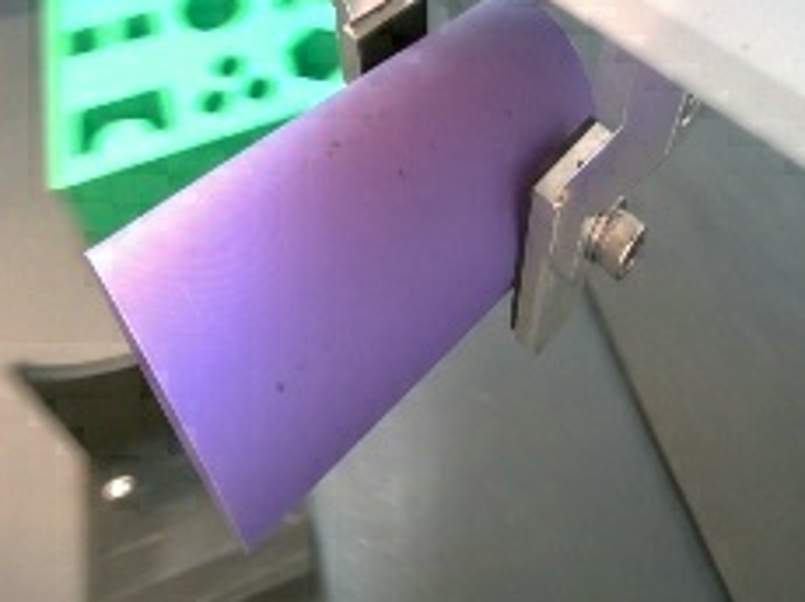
The maximum extent of the short purple cylinder is roughly 0.090m.
From the short purple cylinder at (281, 302) to the green board at (169, 50) it is 0.390m.
